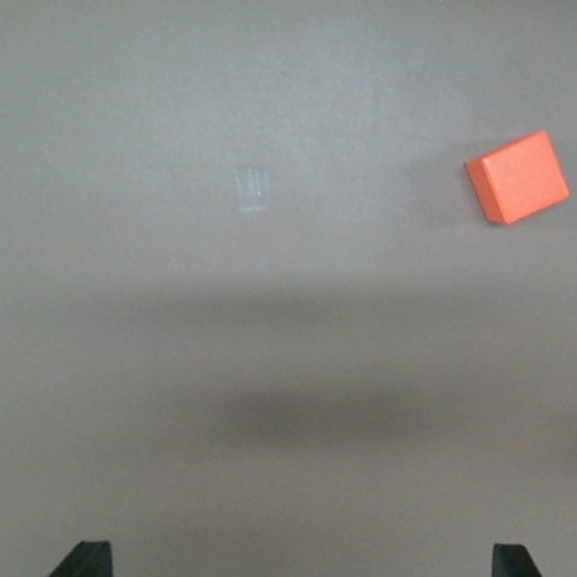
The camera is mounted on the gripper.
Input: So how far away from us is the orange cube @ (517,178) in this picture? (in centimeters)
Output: I'd estimate 44.6 centimeters.
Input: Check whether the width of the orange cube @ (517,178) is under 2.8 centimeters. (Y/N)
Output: N
